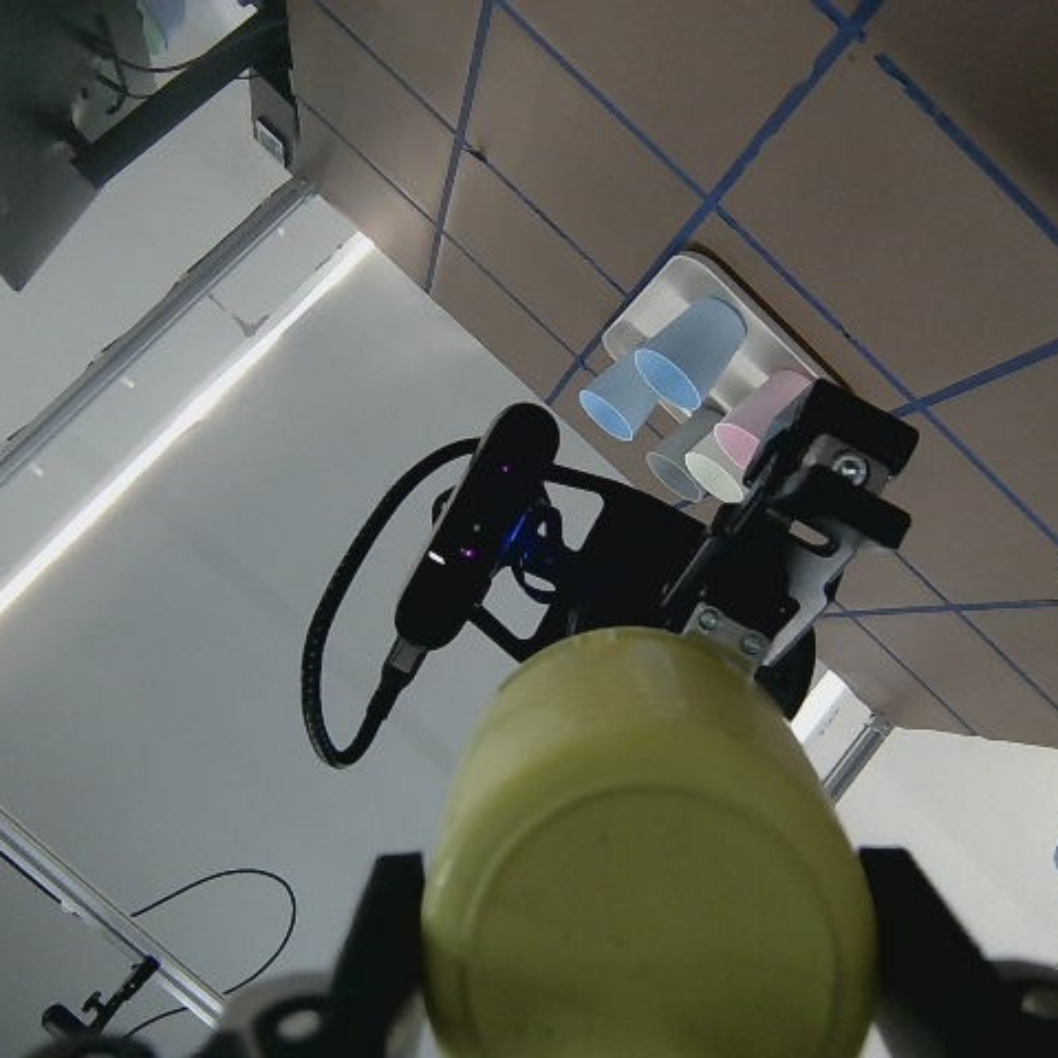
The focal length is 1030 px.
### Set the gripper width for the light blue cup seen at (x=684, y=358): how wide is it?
The physical width of the light blue cup seen at (x=684, y=358) comes out to 6.3 centimeters.

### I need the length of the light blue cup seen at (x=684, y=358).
The span of the light blue cup seen at (x=684, y=358) along its longest direction is 10.2 centimeters.

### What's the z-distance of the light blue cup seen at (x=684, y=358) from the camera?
The light blue cup seen at (x=684, y=358) lies at roughly 90.3 centimeters from the camera.

